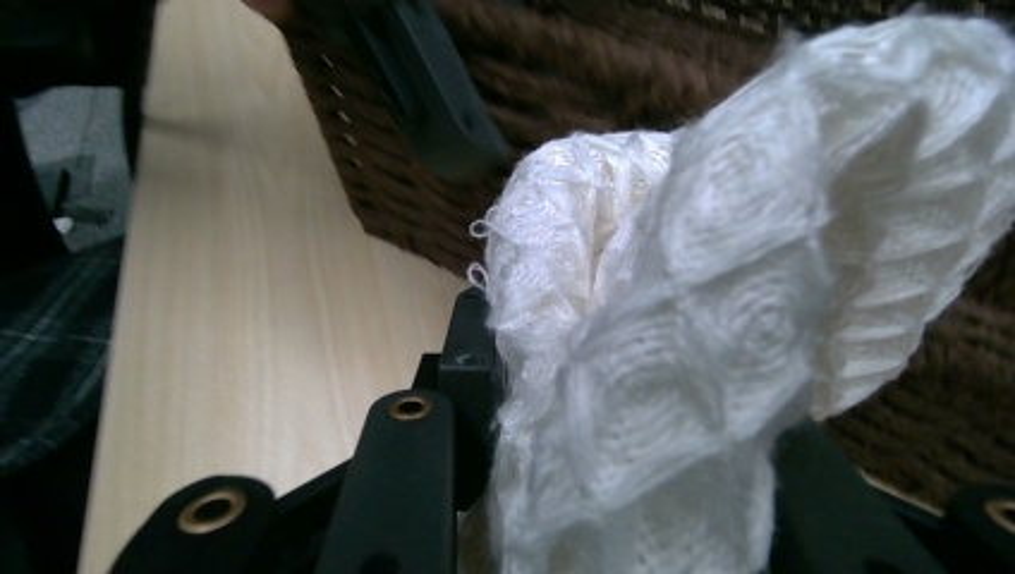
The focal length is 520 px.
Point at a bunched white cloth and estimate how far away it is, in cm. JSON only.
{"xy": [719, 312], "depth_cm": 5.6}
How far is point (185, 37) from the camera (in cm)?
33.2
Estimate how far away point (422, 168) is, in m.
0.179
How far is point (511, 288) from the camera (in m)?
0.076
